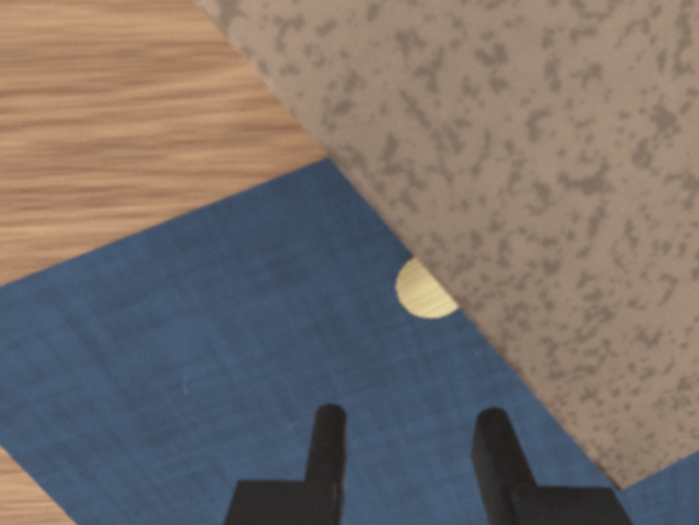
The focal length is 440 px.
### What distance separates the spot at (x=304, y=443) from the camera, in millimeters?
Maybe 157 mm.

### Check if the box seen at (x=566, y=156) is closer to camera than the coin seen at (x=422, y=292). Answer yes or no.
yes

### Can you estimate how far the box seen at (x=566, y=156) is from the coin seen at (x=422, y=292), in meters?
approx 0.087 m

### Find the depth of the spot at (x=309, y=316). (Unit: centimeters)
Around 13.7 cm.

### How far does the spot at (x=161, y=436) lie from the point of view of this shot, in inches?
6.2 in.

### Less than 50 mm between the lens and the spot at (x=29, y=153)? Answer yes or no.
no

